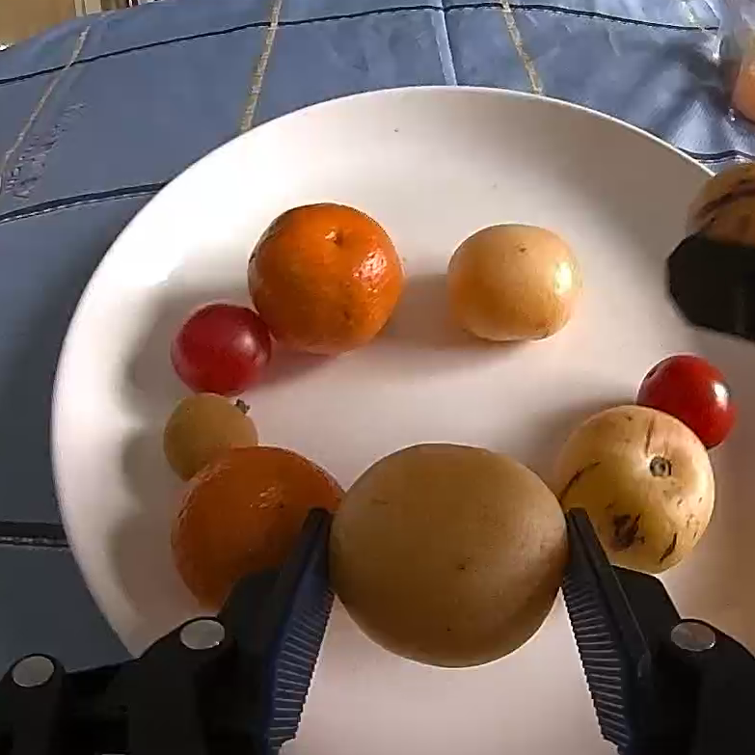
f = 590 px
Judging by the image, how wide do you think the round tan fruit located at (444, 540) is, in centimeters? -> That'd be about 4.2 centimeters.
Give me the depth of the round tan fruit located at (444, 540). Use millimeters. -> 96 millimeters.
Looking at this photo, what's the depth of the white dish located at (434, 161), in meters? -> Maybe 0.238 meters.
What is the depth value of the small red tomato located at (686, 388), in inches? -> I'd estimate 6.4 inches.
